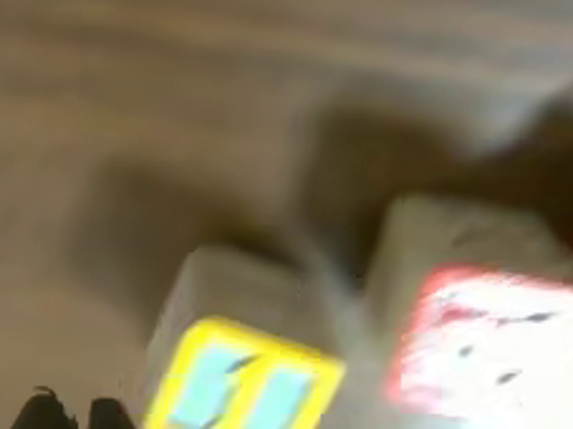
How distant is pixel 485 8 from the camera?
16.8 centimetres

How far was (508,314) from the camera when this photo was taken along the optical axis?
0.528 feet

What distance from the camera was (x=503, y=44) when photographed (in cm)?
17.1

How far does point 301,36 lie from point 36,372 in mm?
102

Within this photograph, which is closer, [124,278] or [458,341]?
[458,341]

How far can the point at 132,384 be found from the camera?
0.199 meters

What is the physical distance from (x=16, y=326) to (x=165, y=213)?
0.047 metres

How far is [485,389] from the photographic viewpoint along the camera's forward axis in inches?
6.61

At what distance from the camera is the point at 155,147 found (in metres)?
0.173

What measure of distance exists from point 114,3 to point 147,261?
59 mm

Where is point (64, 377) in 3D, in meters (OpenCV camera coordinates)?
(-0.054, 0.040, 0.197)

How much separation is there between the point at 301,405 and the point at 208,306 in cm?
2.5

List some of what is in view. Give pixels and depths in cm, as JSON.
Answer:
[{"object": "red-faced block", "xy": [483, 339], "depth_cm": 16.3}, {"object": "yellow block", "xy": [246, 392], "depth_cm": 16.3}]

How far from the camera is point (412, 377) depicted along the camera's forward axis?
0.542 feet

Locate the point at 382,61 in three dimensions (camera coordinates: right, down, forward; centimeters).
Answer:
(1.8, -3.0, 17.0)

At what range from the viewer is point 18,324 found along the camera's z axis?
190 millimetres

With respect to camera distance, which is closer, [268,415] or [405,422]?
[268,415]

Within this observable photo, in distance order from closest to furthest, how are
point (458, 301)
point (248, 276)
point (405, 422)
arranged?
point (458, 301)
point (248, 276)
point (405, 422)
